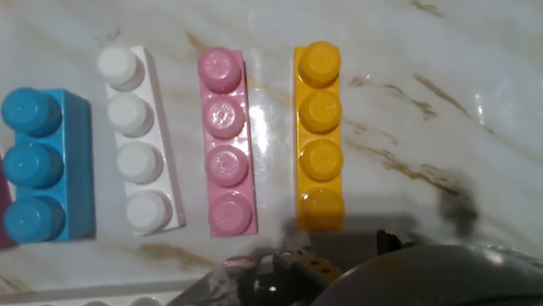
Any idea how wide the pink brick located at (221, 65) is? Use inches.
~1.2 in
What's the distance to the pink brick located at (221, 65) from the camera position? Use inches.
~9.7 in
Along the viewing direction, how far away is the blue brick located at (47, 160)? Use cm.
~22.7 cm
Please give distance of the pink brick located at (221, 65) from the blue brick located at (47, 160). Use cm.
~11.8 cm
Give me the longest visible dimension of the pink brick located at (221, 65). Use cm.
~12.0 cm
